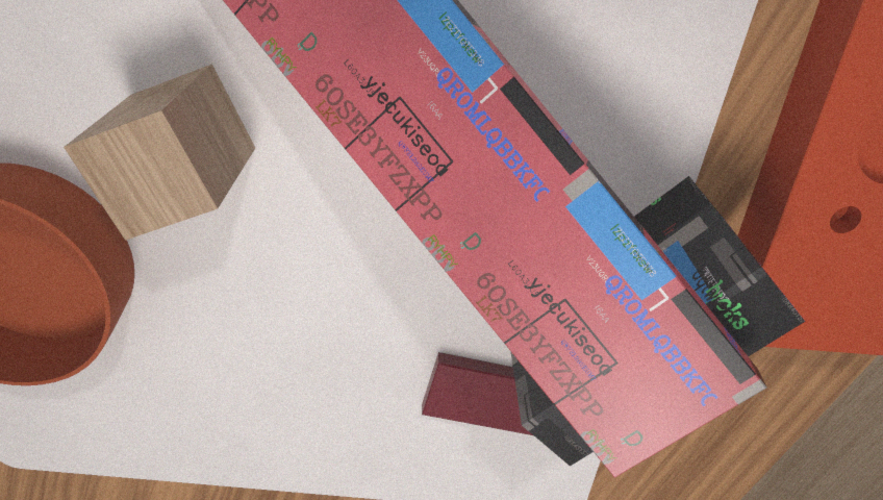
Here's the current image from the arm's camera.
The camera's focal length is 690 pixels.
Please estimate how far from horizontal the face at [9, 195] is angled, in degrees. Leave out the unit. 88
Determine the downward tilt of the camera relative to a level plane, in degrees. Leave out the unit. 60
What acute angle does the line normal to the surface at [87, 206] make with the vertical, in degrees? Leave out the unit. 85
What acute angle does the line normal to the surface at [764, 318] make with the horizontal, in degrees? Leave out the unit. 90
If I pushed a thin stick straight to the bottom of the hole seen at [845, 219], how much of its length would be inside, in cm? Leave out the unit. 1
